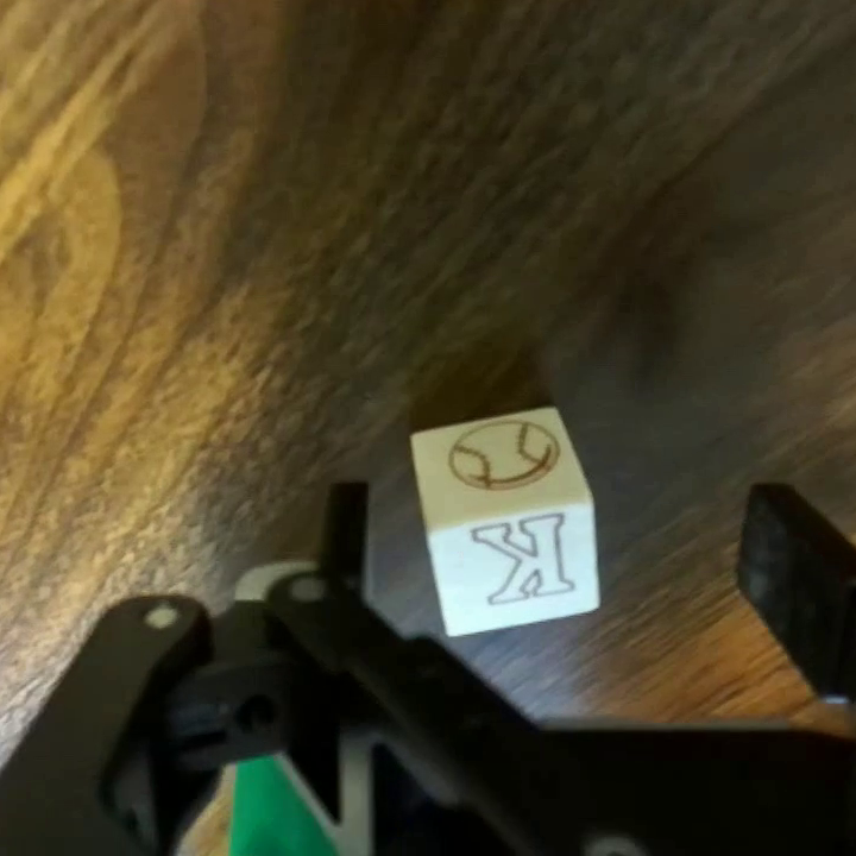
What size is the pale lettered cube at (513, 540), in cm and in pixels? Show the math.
Actual size ≈ 4.0 cm
Edge pixels: (491, 418), (528, 622)
Size in pixels = sqrt((528 - 491)^2 + (622 - 418)^2) = 207 px
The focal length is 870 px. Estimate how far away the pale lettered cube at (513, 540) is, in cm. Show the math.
Depth = focal length * actual size / size in pixels = 870 * 4.0 / 207 = 16.8 cm
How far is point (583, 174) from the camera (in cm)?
15.1
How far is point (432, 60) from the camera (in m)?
0.14
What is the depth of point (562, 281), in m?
0.16
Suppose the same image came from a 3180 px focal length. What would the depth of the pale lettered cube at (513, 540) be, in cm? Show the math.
Depth = focal length * actual size / size in pixels = 3180 * 4.0 / 207 = 61.4 cm
